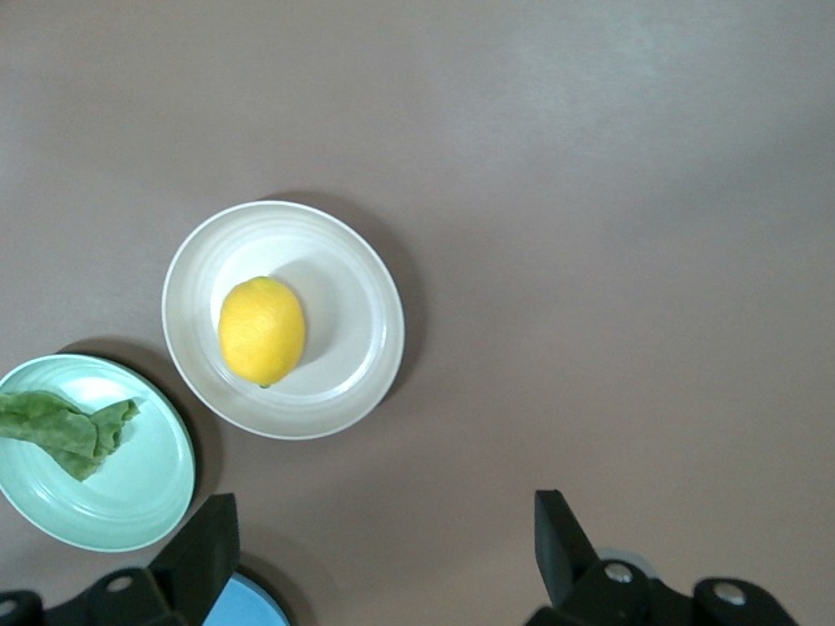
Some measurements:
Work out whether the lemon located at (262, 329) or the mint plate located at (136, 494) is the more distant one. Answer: the mint plate
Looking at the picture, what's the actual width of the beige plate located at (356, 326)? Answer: 7.7 in
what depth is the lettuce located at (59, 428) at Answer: 17.6 in
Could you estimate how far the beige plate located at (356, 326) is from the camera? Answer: 16.1 in
